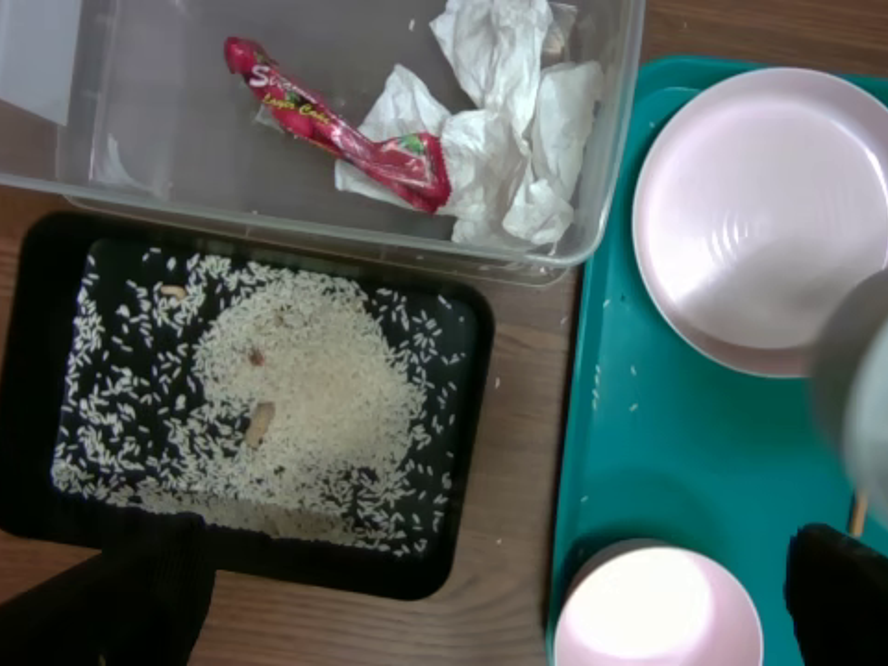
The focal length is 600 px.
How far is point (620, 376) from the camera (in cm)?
38.1
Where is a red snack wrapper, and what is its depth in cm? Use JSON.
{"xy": [400, 160], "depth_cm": 34.3}
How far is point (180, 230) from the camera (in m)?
0.372
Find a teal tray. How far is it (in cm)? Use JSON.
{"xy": [705, 472], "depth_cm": 38.4}
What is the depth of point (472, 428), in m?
0.379
